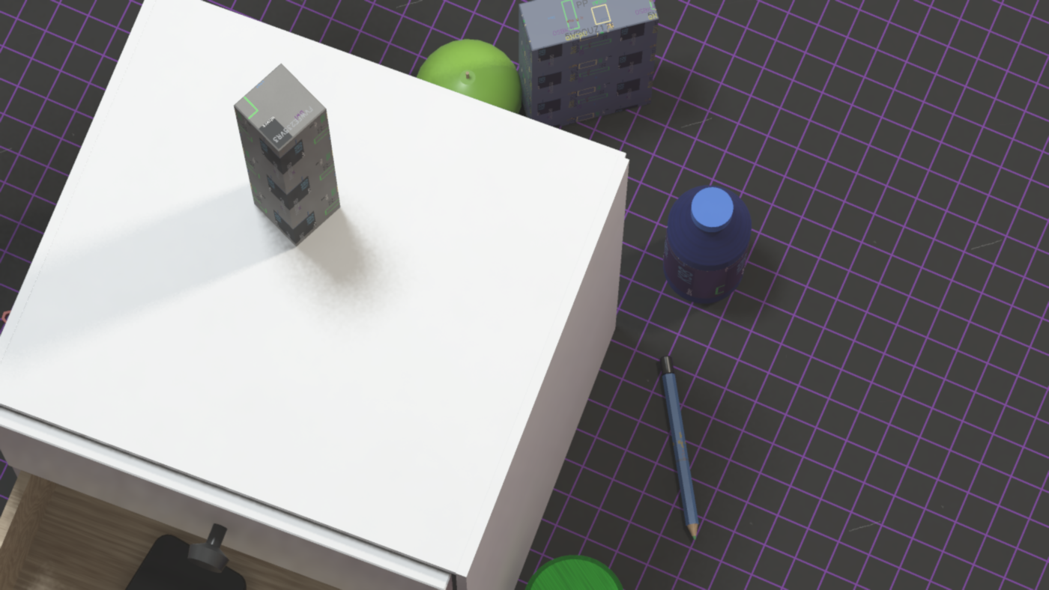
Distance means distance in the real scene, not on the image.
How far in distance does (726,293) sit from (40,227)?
1.706 ft

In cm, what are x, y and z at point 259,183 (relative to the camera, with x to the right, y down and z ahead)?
(-16.8, -7.1, 261.7)

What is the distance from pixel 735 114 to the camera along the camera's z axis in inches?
123.77

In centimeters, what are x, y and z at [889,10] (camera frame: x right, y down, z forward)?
(28.0, -21.9, 316.7)

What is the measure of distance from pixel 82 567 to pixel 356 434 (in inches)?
13.28

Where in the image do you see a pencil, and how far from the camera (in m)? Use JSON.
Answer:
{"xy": [679, 444], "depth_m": 3.064}

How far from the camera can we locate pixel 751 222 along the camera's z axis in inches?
118.61

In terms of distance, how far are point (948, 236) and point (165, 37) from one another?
0.695 metres

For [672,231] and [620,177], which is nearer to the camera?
[620,177]

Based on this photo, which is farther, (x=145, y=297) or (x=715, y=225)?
(x=715, y=225)

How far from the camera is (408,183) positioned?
2695 millimetres

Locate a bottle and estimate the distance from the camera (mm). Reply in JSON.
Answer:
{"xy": [706, 244], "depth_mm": 2990}

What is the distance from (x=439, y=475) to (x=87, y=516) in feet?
1.217

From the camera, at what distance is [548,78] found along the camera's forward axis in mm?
3023

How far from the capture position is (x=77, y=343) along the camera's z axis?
2.665 m

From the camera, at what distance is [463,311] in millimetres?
2671

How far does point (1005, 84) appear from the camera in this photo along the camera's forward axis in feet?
10.336

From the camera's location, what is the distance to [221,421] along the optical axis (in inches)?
104.34

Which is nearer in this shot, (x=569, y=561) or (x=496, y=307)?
(x=496, y=307)
